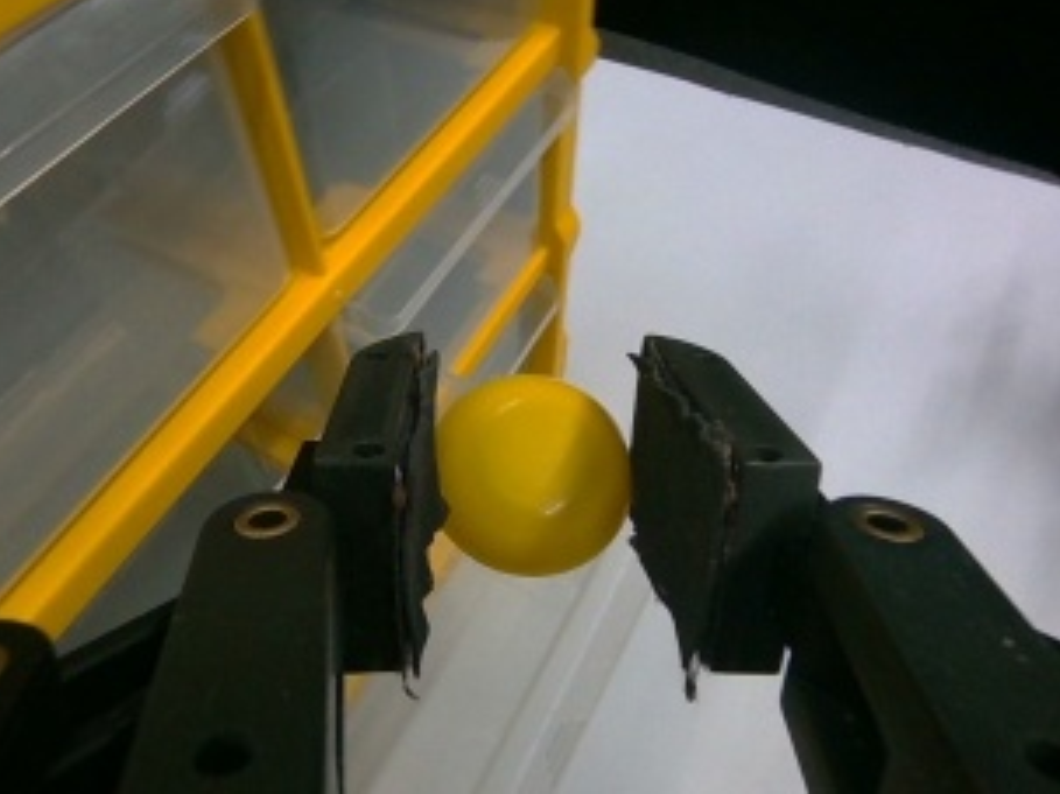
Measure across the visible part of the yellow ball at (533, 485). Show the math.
Physical span ~ 2.4 cm
Endpoints: (533, 376), (533, 575)
Span in the image = 575 - 376 = 199 px
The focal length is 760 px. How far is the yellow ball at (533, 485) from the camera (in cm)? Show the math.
Distance = focal length * physical span / span in the image = 760 * 2.4 / 199 = 9.2 cm
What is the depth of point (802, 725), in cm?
6.9
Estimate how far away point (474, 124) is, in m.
0.21
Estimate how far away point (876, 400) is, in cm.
40.0
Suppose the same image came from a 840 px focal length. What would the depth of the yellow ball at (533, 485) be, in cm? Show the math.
Distance = focal length * physical span / span in the image = 840 * 2.4 / 199 = 10.1 cm
